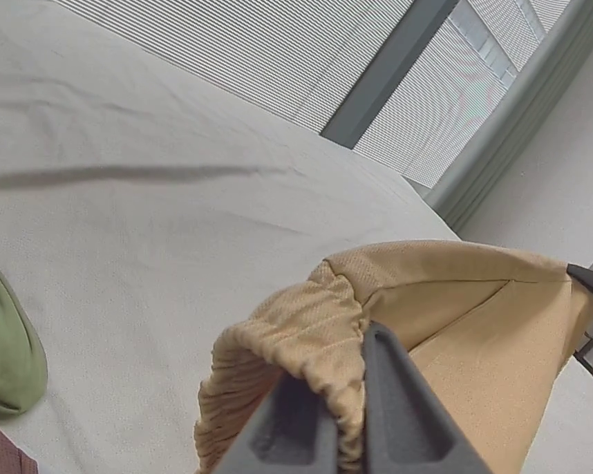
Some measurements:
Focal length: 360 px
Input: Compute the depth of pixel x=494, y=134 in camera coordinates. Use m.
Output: 1.69
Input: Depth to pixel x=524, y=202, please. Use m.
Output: 1.90
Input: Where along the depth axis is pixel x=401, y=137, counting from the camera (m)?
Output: 1.63
